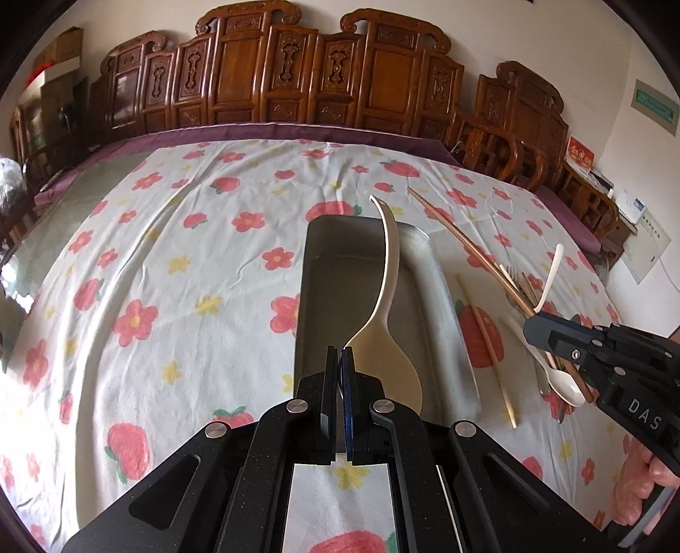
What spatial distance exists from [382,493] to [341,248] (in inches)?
9.26

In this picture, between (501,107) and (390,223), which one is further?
(501,107)

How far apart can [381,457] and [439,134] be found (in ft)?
4.398

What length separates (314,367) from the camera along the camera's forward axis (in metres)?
0.205

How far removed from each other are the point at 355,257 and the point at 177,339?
7.98 inches

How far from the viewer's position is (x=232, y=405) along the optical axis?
0.175 metres

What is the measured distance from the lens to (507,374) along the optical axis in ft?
0.718

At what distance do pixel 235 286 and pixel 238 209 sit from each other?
0.458ft

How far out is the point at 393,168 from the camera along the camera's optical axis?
47.9 cm

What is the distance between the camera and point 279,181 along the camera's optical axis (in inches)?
15.35

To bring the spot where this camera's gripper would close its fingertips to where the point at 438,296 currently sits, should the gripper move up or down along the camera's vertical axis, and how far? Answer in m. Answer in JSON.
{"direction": "up", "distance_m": 0.029}

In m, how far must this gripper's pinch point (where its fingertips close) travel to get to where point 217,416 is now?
0.117

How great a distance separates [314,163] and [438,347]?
393mm

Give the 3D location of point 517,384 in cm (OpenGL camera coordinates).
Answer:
(18.4, -9.8, -21.2)

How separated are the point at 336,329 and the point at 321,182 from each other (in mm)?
270

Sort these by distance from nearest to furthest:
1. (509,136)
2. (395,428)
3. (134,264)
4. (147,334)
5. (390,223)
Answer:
(395,428)
(390,223)
(147,334)
(134,264)
(509,136)

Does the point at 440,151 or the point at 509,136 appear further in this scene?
the point at 440,151

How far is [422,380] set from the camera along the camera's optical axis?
209 millimetres

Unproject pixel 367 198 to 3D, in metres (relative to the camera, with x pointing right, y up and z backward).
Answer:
(0.042, 0.141, -0.385)

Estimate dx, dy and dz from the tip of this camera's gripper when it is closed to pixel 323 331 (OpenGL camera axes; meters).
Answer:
(-0.014, -0.002, -0.098)

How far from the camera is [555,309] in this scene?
0.293 meters

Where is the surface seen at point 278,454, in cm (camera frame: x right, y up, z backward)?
(-1.6, -4.2, -5.6)

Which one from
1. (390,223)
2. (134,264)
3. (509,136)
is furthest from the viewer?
(509,136)

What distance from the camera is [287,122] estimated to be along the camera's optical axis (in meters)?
0.976

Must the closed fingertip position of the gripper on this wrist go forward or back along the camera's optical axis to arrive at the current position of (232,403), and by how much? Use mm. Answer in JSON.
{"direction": "forward", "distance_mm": 45}

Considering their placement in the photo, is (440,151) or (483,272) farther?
(440,151)

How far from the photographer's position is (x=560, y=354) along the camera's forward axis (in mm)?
102
